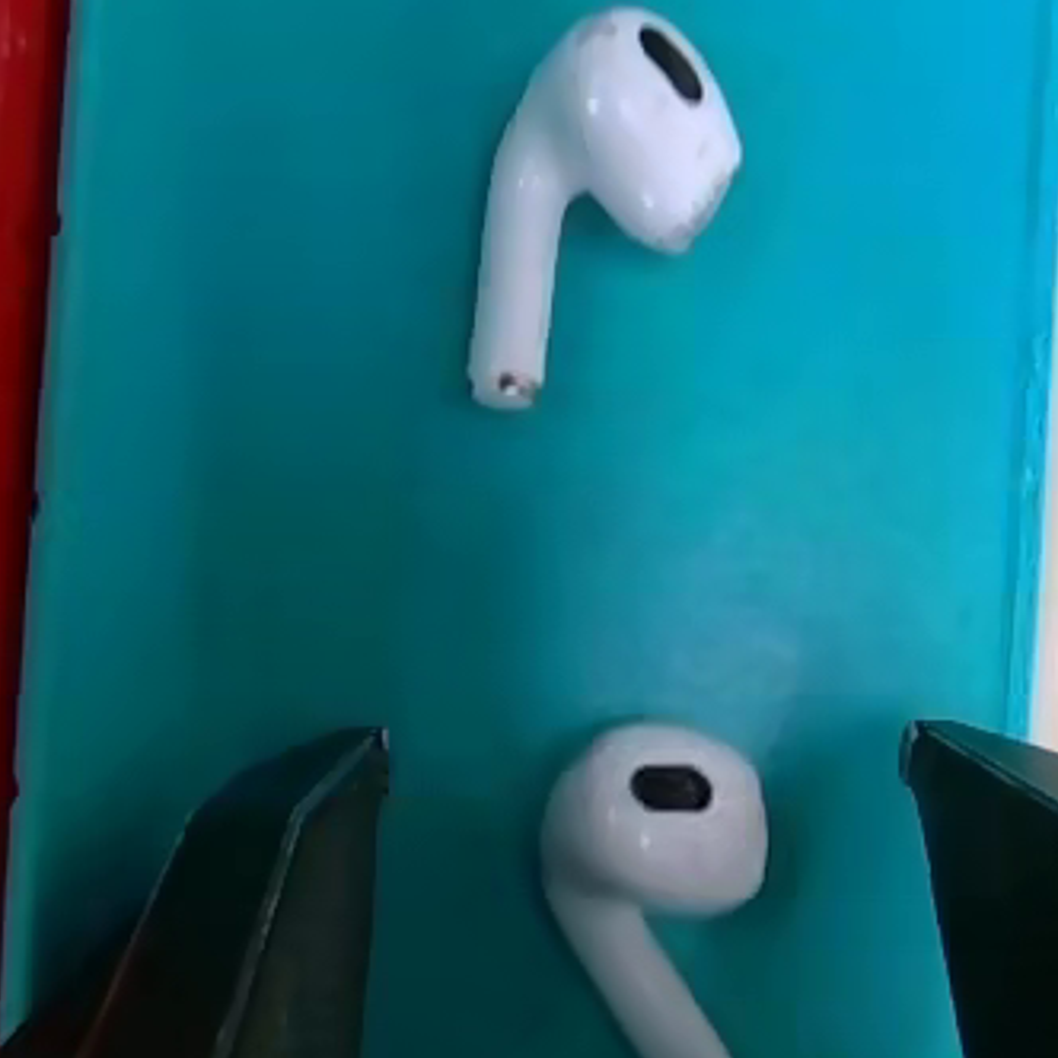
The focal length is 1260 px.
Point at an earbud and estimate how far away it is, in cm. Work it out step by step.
Pixel: (626, 119)
Edges: (475, 311), (700, 59)
Apparent size = √((700 - 475)² + (311 - 59)²) = 338 px
Physical size ≈ 2.6 cm
Depth = focal length · physical size / apparent size = 1260 · 2.6 / 338 = 9.7 cm
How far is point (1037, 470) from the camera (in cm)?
11.6
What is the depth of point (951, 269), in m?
0.112
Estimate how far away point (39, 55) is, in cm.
8.9
